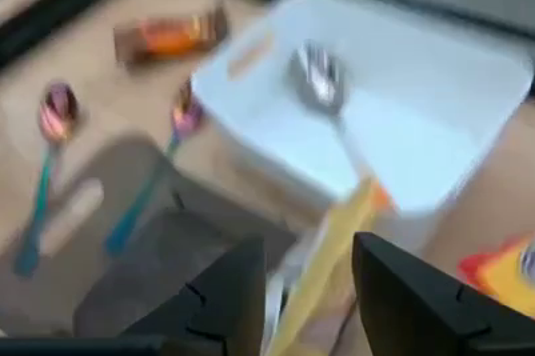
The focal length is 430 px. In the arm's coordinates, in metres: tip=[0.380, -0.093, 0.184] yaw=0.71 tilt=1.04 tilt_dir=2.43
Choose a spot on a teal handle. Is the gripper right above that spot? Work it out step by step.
Teal handle: pixel (123, 231)
Spot straight below the gripper: (336, 325)
Error right in the image: about -0.169 m
Error up in the image: about 0.121 m
Image right, in the arm's axes = (cos(yaw), sin(yaw)) = (cos(0.71), sin(0.71)) = (0.758, 0.652)
Image up, in the arm's axes = (-sin(yaw), cos(yaw)) = (-0.652, 0.758)
Move = error right * image right + error up * image up = -0.169 * (0.758, 0.652) + 0.121 * (-0.652, 0.758) = (-0.207, -0.018) m
New position = tip + move = (0.380, -0.093) + (-0.207, -0.018) = (0.173, -0.111) m
Length of the move = sqrt((-0.207)^2 + (-0.018)^2) = 0.208 m
Lined up (within 0.02 m)? 0.208 >= 0.02, so no
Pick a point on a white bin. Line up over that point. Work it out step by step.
White bin: pixel (438, 78)
Spot straight below the gripper: (336, 325)
Error right in the image: about 0.088 m
Error up in the image: about 0.200 m
Image right, in the arm's axes = (cos(yaw), sin(yaw)) = (cos(0.71), sin(0.71)) = (0.758, 0.652)
Image up, in the arm's axes = (-sin(yaw), cos(yaw)) = (-0.652, 0.758)
Move = error right * image right + error up * image up = 0.088 * (0.758, 0.652) + 0.200 * (-0.652, 0.758) = (-0.064, 0.209) m
New position = tip + move = (0.380, -0.093) + (-0.064, 0.209) = (0.316, 0.116) m
Length of the move = sqrt((-0.064)^2 + 0.209^2) = 0.219 m
Already lined up (within 0.02 m)? 0.219 >= 0.02, so no
